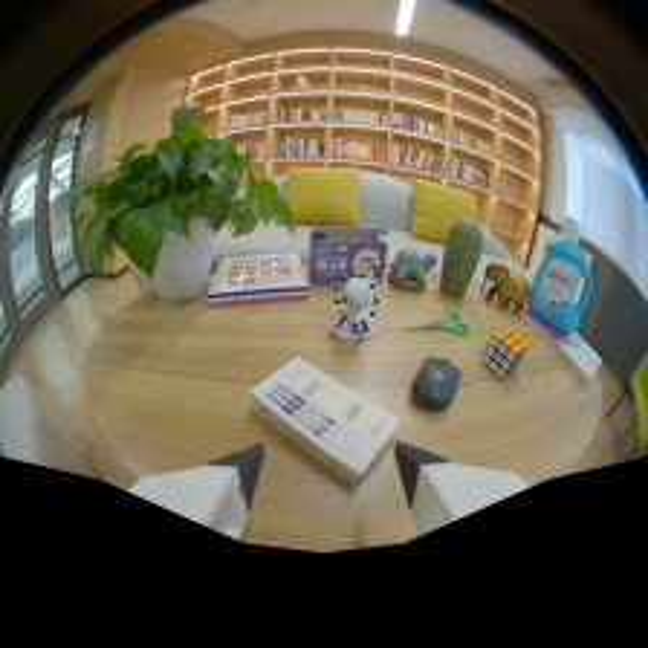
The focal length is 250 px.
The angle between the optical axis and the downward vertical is 56 deg.
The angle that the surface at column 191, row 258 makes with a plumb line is 17 deg.
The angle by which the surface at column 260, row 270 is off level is 1 deg.
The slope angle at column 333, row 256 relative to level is 88 deg.
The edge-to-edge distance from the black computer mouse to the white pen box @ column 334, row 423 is 4.7 cm.
